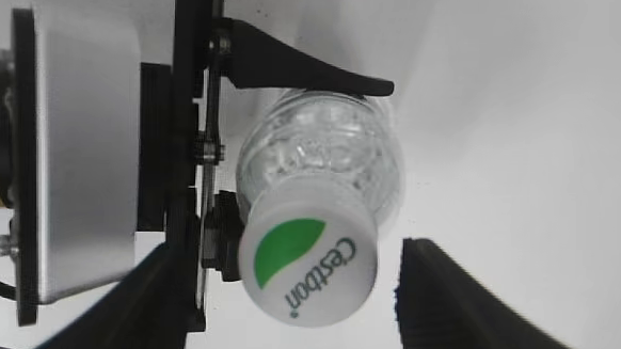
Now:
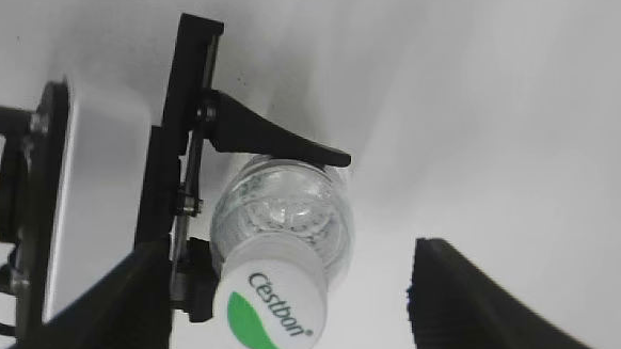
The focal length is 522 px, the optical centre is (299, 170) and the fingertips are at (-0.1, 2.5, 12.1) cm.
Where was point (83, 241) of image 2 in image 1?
[75, 200]
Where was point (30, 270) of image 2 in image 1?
[18, 236]
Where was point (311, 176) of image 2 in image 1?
[349, 108]
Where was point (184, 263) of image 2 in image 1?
[212, 217]
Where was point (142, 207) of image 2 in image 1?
[144, 155]
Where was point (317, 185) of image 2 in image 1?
[357, 117]
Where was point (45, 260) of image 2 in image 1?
[33, 223]
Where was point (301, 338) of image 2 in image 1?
[346, 298]
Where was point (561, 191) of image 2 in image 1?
out of view
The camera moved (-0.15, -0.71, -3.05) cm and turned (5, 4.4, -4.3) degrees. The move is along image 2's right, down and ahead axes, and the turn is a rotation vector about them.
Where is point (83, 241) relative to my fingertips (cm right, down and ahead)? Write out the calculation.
Same point in image 1: (75, 200)
Lens distortion: small
With the camera's turn undone = (75, 200) rotated by (-5, -4.4, 4.3) degrees = (20, 229)
Parallax in x = 20 - 83 = -63 px
Pixels from centre = 20 - 299 = -279 px
Depth = (focal length × move right - pixels from centre × move ahead) / parallax = (522 × (-0.15) - (-279) × (-3.05)) / (-63) = (-78.3 - 850.95) / (-63) = -929.25 / (-63) = 14.8 cm
Right of the camera = (x - centre x) × depth / focal length = (83 - 299) × 14.8 / 522 = -6.1 cm
Down from the camera = (y - centre y) × depth / focal length = (241 - 170) × 14.8 / 522 = 2.0 cm
From the fingertips = (right, down, depth) - fingertips = (-6.1, 2.0, 14.8) - (-0.1, 2.5, 12.1) = (-6.0, -0.5, 2.7) cm
Is that point where the fingertips would close? no
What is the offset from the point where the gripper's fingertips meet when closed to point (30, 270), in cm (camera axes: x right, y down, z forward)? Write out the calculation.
Same point in image 1: (18, 236)
Lens distortion: small
With the camera's turn undone = (18, 236) rotated by (-5, -4.4, 4.3) degrees = (-47, 263)
Parallax in x = -47 - 30 = -77 px
Pixels from centre = -47 - 299 = -346 px
Depth = (focal length × move right - pixels from centre × move ahead) / parallax = (522 × (-0.15) - (-346) × (-3.05)) / (-77) = (-78.3 - 1055.3) / (-77) = -1133.6 / (-77) = 14.7 cm
Right of the camera = (x - centre x) × depth / focal length = (30 - 299) × 14.7 / 522 = -7.6 cm
Down from the camera = (y - centre y) × depth / focal length = (270 - 170) × 14.7 / 522 = 2.8 cm
From the fingertips = (right, down, depth) - fingertips = (-7.6, 2.8, 14.7) - (-0.1, 2.5, 12.1) = (-7.5, 0.3, 2.6) cm
Is that point where the fingertips would close? no
